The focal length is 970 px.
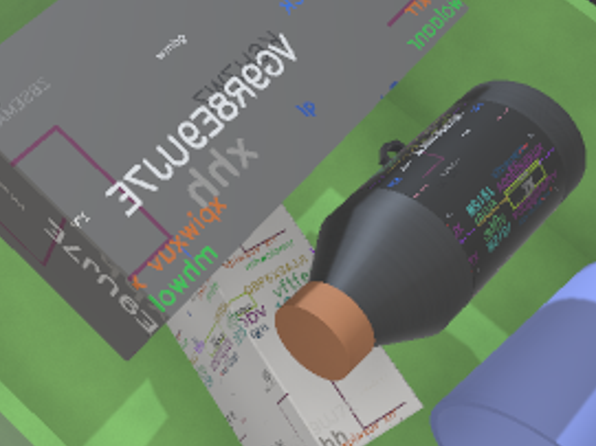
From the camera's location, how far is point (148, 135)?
0.296m

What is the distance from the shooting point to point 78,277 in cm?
30.2

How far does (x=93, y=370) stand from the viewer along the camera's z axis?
0.401m

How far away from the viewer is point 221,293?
34.1 centimetres

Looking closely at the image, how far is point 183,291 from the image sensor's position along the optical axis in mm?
282

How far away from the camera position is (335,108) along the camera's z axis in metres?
0.326

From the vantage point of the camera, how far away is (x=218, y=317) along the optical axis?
1.162ft

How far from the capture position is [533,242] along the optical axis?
47.8 cm
